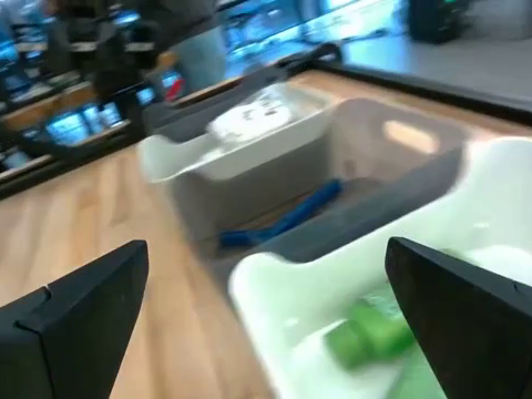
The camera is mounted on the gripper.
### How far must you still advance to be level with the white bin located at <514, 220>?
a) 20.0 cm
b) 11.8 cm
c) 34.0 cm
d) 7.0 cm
b)

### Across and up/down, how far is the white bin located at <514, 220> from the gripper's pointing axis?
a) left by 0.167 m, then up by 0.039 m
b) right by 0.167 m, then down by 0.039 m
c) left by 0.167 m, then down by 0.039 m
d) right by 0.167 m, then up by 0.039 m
b)

